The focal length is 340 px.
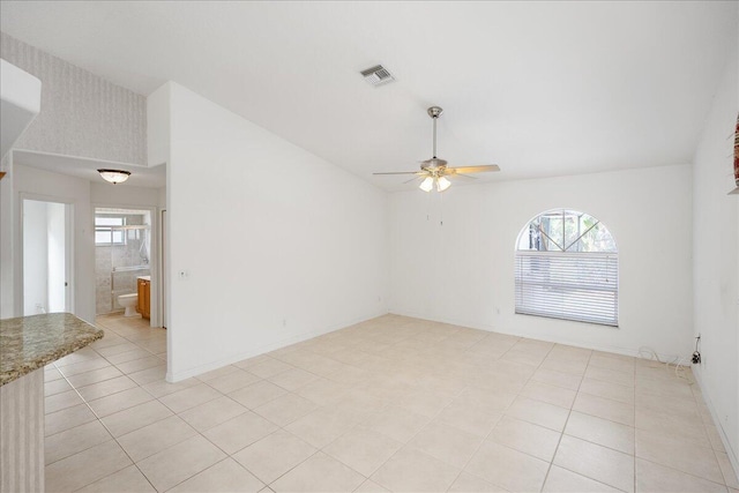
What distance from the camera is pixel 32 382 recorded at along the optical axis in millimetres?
1486

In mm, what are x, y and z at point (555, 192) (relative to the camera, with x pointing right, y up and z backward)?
(2777, 808, -5043)

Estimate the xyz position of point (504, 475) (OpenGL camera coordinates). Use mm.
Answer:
(898, -1527, -2262)

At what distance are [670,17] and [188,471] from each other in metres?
4.19

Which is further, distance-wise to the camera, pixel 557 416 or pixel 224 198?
pixel 224 198

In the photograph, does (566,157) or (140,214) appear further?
(140,214)

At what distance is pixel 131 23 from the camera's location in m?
2.83

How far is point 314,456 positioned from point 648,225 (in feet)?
15.6

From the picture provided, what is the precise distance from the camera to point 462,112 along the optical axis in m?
3.50

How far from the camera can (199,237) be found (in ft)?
12.8

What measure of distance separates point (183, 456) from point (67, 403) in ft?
5.59

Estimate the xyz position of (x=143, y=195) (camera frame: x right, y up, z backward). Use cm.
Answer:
(-390, 88, -585)

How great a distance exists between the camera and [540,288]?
5309mm

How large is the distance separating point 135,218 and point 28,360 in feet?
26.6

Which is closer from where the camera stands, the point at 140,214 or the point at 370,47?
the point at 370,47

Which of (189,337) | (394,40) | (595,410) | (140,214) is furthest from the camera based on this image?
(140,214)

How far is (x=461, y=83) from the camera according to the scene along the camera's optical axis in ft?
9.89

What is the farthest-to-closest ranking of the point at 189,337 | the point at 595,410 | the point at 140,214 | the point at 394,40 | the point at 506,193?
1. the point at 140,214
2. the point at 506,193
3. the point at 189,337
4. the point at 595,410
5. the point at 394,40

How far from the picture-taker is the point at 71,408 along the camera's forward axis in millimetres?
3127

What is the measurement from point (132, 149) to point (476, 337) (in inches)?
210

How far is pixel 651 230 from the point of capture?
4.34 metres

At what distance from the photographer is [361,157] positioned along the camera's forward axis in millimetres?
5273

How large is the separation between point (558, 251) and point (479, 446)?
3584 millimetres
